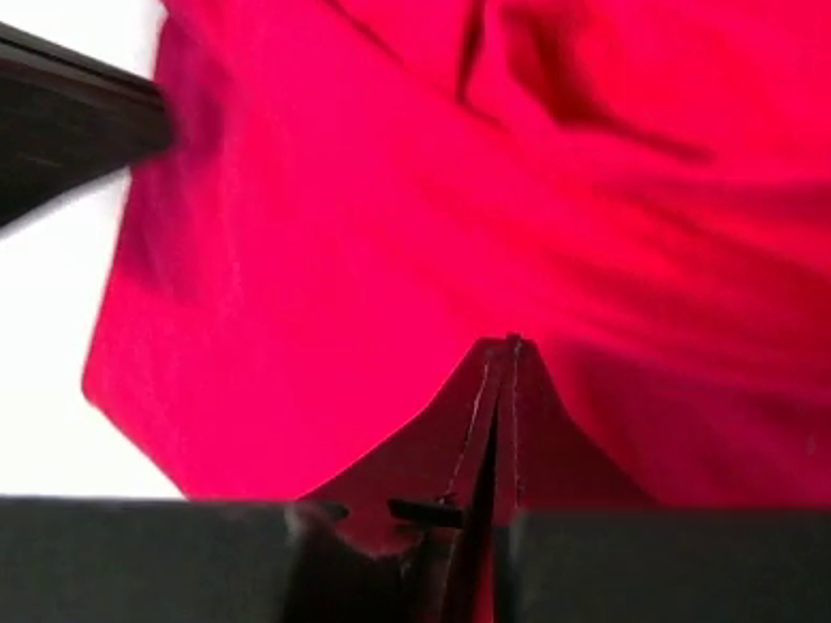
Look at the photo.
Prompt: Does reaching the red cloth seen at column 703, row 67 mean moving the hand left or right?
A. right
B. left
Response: A.

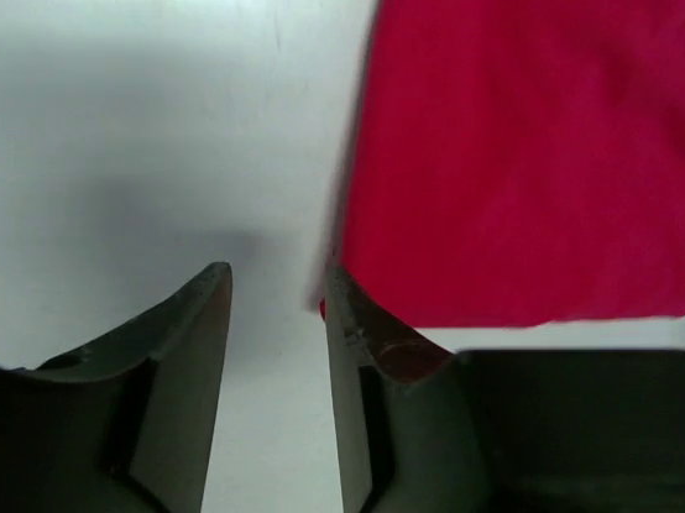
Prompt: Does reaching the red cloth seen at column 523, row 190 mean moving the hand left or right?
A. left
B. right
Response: B.

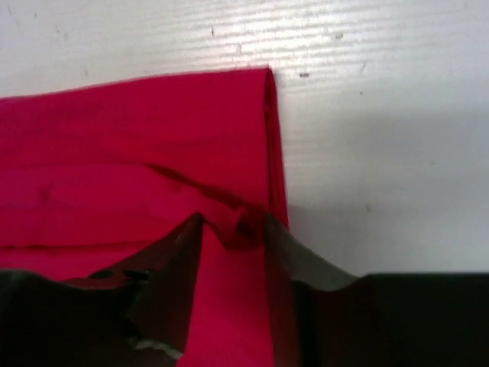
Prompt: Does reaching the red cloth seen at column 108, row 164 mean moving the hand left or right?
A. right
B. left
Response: B.

